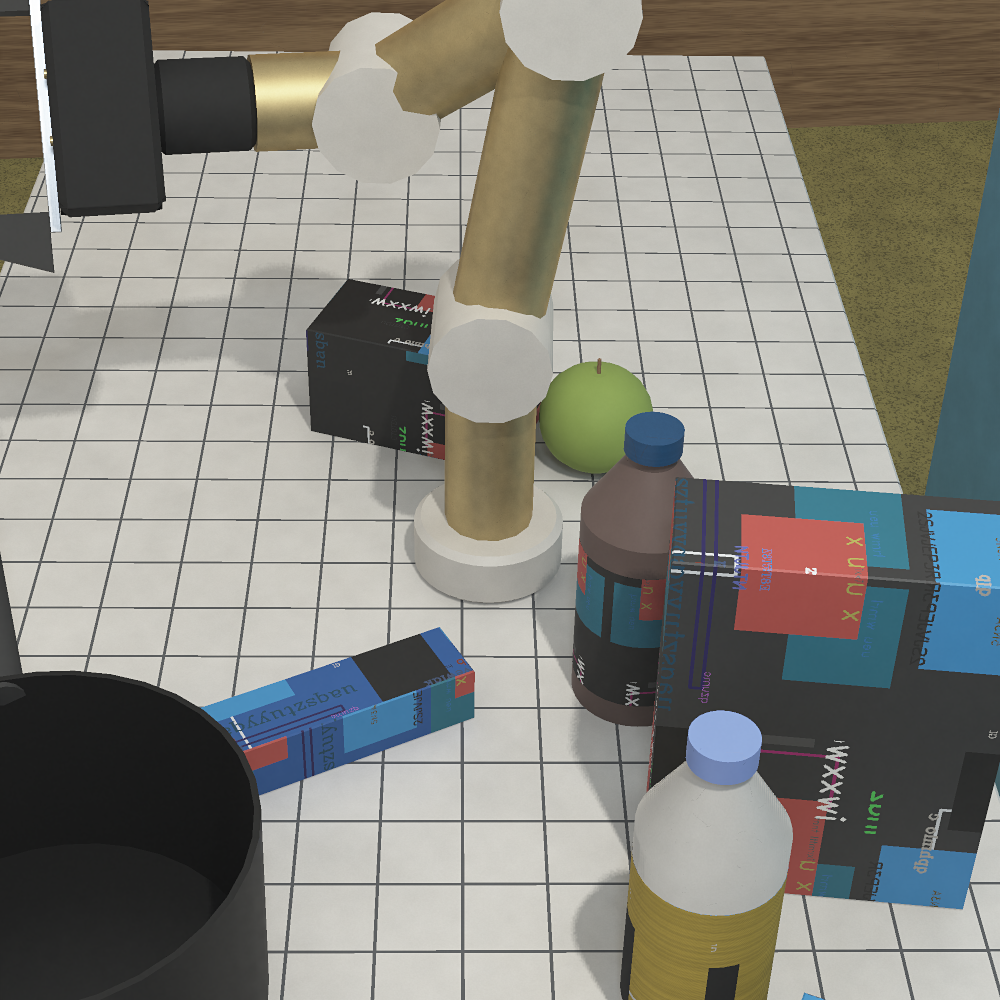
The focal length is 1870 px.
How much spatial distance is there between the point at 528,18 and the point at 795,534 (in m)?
0.276

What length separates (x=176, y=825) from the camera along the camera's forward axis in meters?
0.912

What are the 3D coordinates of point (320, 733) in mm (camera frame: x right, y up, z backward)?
(-93, -121, -966)

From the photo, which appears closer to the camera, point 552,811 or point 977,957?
point 977,957

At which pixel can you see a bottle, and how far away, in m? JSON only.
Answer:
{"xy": [626, 573], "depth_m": 0.955}

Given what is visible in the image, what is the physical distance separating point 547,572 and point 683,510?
27.3 cm

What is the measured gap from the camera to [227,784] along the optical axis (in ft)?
2.817

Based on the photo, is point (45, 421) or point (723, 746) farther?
point (45, 421)

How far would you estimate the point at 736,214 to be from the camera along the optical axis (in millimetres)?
1485

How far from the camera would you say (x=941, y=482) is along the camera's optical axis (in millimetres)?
1985

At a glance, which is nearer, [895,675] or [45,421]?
[895,675]

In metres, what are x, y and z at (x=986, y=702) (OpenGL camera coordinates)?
(0.217, -0.090, -0.836)

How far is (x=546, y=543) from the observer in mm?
1090

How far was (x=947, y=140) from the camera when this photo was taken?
12.187 feet

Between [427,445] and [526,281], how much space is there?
9.61 inches

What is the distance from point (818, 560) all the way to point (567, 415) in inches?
14.79

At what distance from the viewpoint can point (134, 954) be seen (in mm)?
881

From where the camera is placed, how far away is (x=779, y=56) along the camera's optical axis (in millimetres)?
3649
